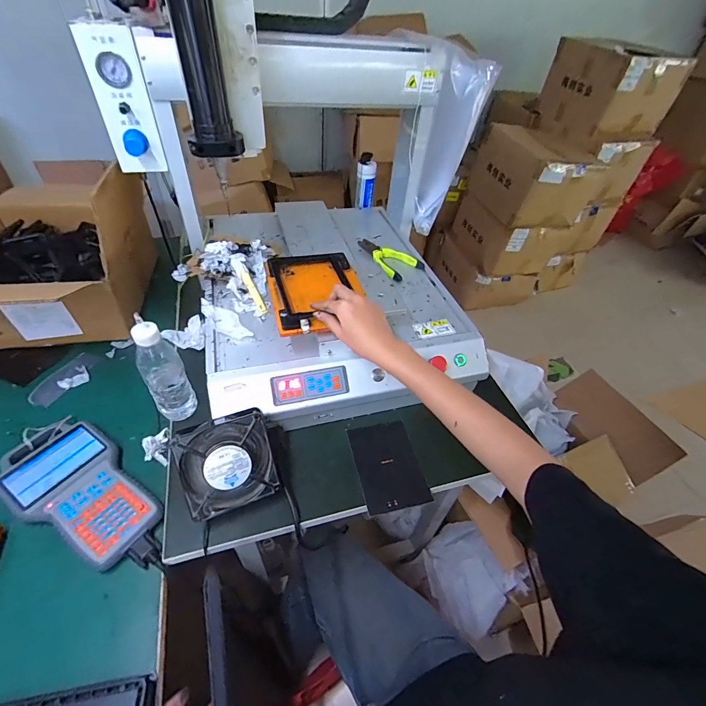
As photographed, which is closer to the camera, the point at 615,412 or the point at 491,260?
the point at 615,412

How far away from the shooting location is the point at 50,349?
2.368 feet

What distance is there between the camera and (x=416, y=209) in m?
0.83

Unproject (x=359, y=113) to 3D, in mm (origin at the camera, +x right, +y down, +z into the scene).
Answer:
(32, -1109, 1672)

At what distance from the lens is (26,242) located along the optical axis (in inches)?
29.21

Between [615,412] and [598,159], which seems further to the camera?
[598,159]

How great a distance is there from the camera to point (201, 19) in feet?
1.46

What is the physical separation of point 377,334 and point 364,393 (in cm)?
13.2

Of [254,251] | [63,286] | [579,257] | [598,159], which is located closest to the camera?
[63,286]

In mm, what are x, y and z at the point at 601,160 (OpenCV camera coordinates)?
(1125, -872, 1633)

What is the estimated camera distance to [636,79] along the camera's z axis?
1.42m

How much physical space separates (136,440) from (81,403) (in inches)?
5.85

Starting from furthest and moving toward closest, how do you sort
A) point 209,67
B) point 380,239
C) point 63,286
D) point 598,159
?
point 598,159, point 380,239, point 63,286, point 209,67

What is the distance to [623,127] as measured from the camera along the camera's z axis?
1598mm

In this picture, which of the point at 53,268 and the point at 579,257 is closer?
the point at 53,268

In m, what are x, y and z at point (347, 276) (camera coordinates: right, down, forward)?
(-0.011, -0.137, 0.640)

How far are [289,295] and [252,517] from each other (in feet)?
1.11

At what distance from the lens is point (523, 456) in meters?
0.40

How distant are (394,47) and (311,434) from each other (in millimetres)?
711

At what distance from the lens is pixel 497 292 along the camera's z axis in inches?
78.76

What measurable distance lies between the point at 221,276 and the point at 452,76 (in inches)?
22.03

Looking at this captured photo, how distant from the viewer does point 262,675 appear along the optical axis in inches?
34.31

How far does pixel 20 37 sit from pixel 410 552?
98.67 inches
